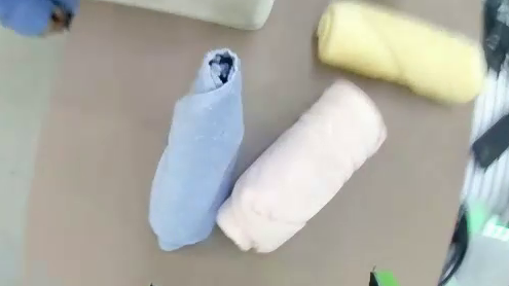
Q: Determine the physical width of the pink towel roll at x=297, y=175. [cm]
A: 9.0 cm
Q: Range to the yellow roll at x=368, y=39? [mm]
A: 392 mm
